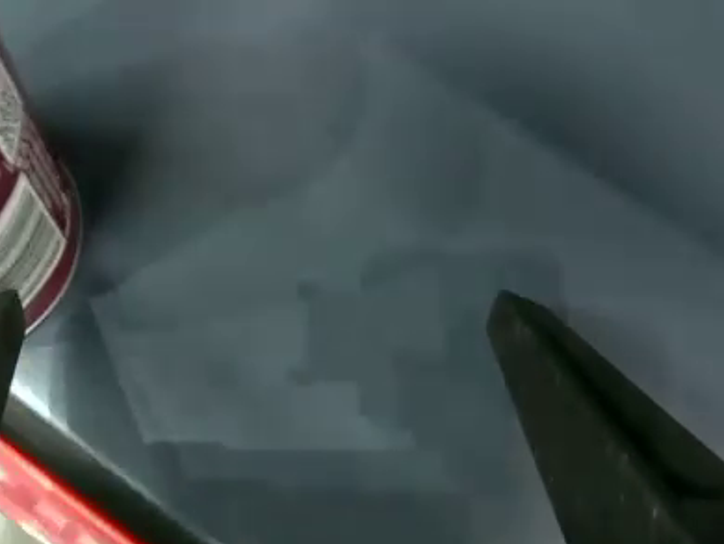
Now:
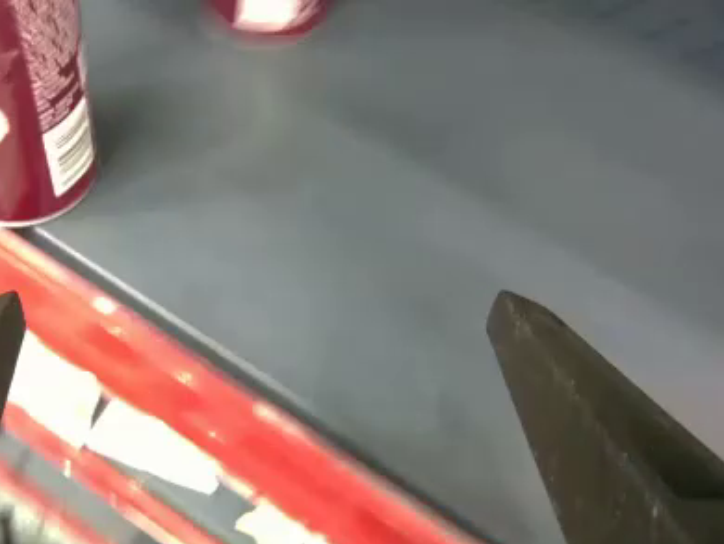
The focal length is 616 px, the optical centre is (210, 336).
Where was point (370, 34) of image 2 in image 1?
out of view
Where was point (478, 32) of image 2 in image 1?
out of view
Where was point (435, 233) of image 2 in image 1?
[541, 281]
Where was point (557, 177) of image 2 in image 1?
out of view
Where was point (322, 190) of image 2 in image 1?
[356, 211]
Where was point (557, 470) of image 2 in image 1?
on the gripper
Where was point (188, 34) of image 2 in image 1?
out of view
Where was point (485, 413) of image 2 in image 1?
out of view
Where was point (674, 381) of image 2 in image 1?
out of view
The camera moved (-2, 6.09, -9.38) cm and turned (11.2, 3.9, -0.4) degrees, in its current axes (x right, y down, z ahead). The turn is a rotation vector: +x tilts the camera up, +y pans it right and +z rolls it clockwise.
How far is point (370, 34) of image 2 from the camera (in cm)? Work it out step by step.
Same point in image 1: out of view, so can't triangulate
Estimated depth ≈ 30.0 cm
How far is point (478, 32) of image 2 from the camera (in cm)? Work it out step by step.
Same point in image 1: out of view, so can't triangulate
Estimated depth ≈ 30.9 cm
